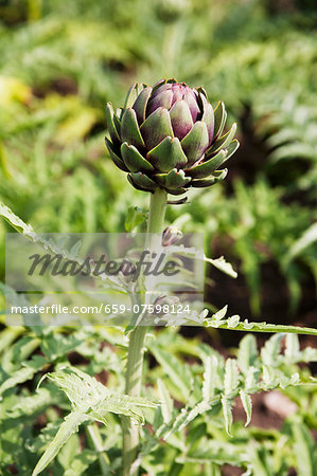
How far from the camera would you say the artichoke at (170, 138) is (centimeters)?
51.4 centimeters

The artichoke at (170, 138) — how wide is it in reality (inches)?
3.5 inches

